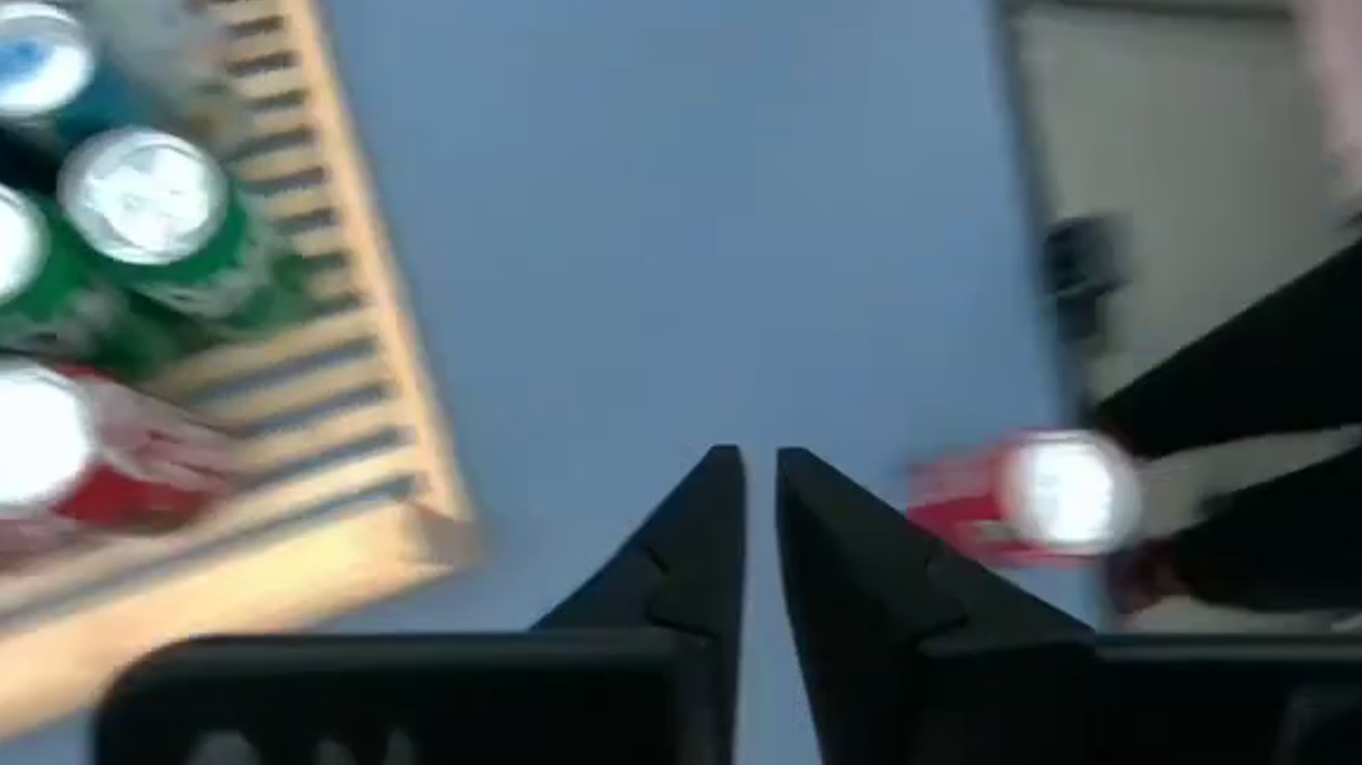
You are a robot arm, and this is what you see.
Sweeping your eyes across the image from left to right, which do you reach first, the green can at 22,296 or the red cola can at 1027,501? The green can.
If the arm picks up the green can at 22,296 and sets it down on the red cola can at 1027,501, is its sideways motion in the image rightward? Yes.
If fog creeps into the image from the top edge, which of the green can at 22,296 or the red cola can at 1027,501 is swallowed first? The green can.
